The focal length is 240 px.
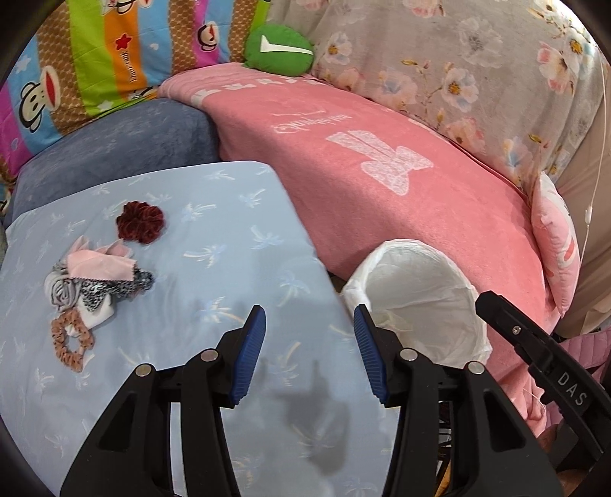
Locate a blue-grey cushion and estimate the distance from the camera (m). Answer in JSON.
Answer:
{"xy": [122, 145], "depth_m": 0.431}

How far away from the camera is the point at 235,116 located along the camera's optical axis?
1.685 ft

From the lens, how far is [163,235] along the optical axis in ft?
0.935

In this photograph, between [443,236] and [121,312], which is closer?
[121,312]

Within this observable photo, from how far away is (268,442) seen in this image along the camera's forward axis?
16.8 centimetres

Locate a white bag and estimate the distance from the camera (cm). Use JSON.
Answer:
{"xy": [416, 301], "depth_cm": 43.3}

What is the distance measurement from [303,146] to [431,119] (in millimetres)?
694

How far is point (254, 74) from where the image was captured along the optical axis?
2.540ft

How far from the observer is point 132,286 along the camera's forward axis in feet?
0.696

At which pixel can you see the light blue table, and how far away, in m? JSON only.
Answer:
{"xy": [214, 237], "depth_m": 0.305}

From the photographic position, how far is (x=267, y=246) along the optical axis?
1.042 ft

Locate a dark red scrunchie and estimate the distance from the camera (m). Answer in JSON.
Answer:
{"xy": [141, 221], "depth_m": 0.261}

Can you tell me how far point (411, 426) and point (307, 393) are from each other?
19.2cm

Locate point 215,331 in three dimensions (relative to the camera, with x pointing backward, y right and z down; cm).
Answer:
(-22.9, -10.3, 8.7)

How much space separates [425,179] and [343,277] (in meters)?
0.297

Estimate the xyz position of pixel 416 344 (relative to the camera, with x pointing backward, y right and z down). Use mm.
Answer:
(-434, 223, 199)

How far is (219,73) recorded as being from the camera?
0.714 metres

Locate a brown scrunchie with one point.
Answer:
[72,340]

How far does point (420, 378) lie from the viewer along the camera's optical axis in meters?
0.063

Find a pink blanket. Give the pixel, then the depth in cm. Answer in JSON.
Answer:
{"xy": [401, 183], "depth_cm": 43.0}

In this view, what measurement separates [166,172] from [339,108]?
567mm

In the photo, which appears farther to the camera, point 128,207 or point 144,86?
point 144,86

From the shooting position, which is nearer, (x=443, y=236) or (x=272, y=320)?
(x=272, y=320)
